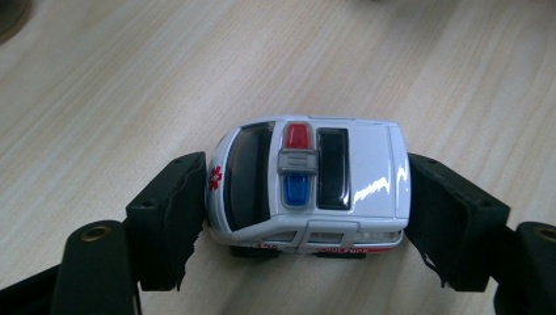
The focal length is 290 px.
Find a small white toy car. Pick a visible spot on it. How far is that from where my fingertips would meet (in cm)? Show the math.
Where the fingertips would meet: pixel (302, 176), depth: about 11.4 cm
Small white toy car: pixel (310, 183), depth: about 7.3 cm
Ahead = object depth - fingertip depth = 7.3 - 11.4 = -4.1 cm
Right of the fingertips: about -0.1 cm
Down from the fingertips: about -0.1 cm
Total distance = sqrt(ahead^2 + right^2 + down^2) = sqrt((-4.1)^2 + (-0.1)^2 + (-0.1)^2) = 4.1 cm
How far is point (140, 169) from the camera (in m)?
0.113
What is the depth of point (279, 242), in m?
0.076
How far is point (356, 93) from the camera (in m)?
0.123
